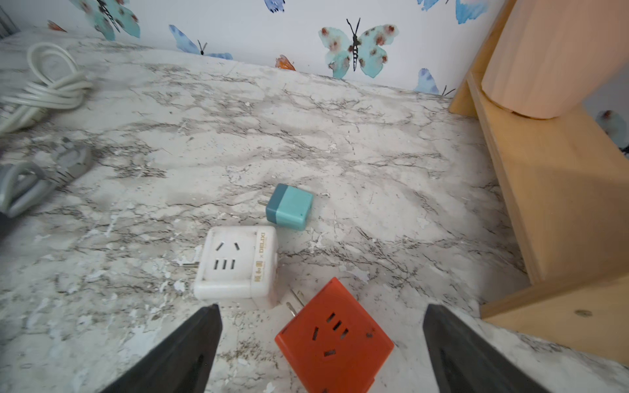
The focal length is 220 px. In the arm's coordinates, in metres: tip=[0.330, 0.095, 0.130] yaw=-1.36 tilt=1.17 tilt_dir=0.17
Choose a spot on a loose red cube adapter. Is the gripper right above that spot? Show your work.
Loose red cube adapter: at (334, 337)
Where the gripper would land: (309, 345)
Error right in the picture ≈ 0.016 m
Error up in the picture ≈ 0.005 m
Picture right, in the arm's axes = (cos(yaw), sin(yaw)) = (cos(-1.36), sin(-1.36)) = (0.209, -0.978)
Picture up, in the arm's axes = (-sin(yaw), cos(yaw)) = (0.978, 0.209)
Move = error right * picture right + error up * picture up = 0.016 * (0.209, -0.978) + 0.005 * (0.978, 0.209) = (0.008, -0.015) m
Target = tip + move = (0.330, 0.095) + (0.008, -0.015) = (0.338, 0.080) m
Distance to move = sqrt(0.008^2 + (-0.015)^2) = 0.017 m
Lined up (within 0.02 m)? 0.017 < 0.02, so yes
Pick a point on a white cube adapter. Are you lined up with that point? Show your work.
White cube adapter: at (238, 263)
Where the gripper would land: (309, 345)
Error right in the picture ≈ -0.058 m
Error up in the picture ≈ 0.051 m
Picture right, in the arm's axes = (cos(yaw), sin(yaw)) = (cos(-1.36), sin(-1.36)) = (0.209, -0.978)
Picture up, in the arm's axes = (-sin(yaw), cos(yaw)) = (0.978, 0.209)
Move = error right * picture right + error up * picture up = -0.058 * (0.209, -0.978) + 0.051 * (0.978, 0.209) = (0.038, 0.067) m
Target = tip + move = (0.330, 0.095) + (0.038, 0.067) = (0.368, 0.162) m
Distance to move = sqrt(0.038^2 + 0.067^2) = 0.077 m
Lined up (within 0.02 m)? 0.077 >= 0.02, so no
